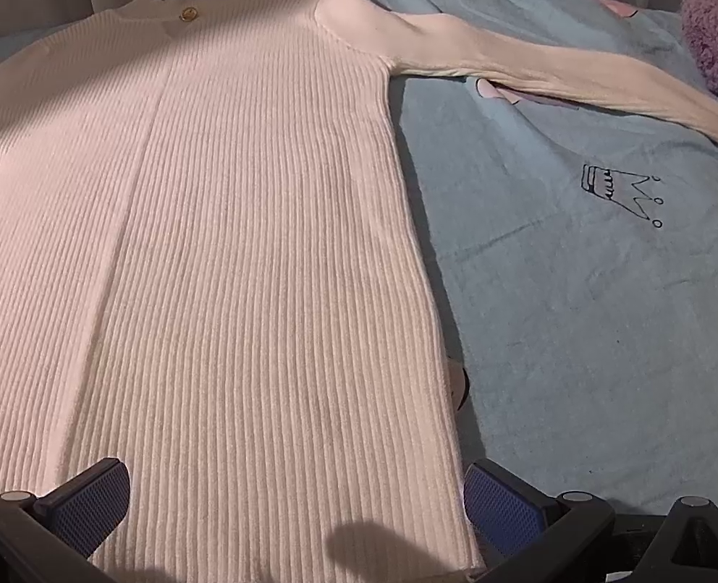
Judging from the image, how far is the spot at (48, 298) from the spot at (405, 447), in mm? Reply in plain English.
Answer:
Approximately 191 mm.
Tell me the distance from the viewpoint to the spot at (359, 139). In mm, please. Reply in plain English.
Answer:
320 mm, roughly.
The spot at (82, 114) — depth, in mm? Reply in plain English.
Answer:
359 mm.
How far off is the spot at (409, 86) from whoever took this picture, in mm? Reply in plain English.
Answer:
That's 371 mm.
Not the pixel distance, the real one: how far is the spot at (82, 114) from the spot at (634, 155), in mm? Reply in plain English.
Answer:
Straight line: 396 mm.
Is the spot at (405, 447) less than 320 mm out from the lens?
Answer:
Yes.
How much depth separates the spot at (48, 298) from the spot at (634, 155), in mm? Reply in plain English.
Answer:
The gap is 79 mm.
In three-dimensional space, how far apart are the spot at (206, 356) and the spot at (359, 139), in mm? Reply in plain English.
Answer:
Looks like 167 mm.
